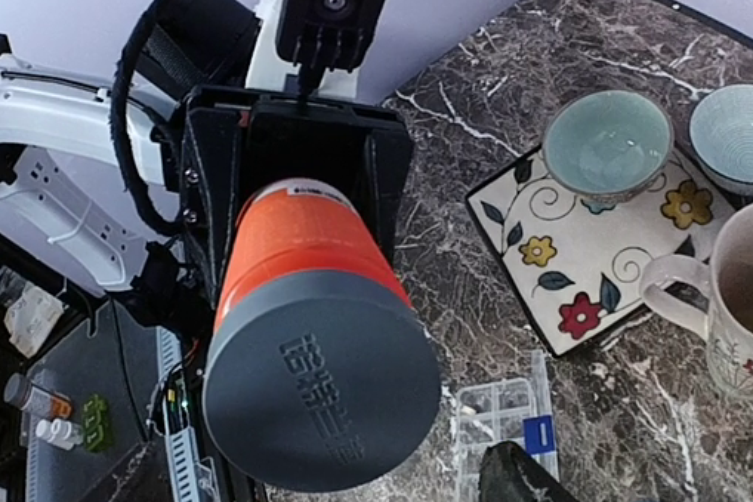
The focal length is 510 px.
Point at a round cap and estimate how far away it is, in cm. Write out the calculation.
Location: (323, 384)
Edge pixels: (204, 381), (440, 381)
Size in pixels = 440 - 204 = 236 px
Actual size ≈ 4.8 cm
Distance from the camera = focal length × actual size / size in pixels = 510 × 4.8 / 236 = 10.4 cm
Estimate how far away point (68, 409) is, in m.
0.707
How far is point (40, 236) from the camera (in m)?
0.758
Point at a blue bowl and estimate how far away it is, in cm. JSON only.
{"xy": [608, 142], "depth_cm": 41.6}
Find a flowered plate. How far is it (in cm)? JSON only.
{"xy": [571, 256], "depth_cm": 41.4}
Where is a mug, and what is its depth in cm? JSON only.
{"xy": [746, 258], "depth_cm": 24.6}
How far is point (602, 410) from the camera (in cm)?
33.2
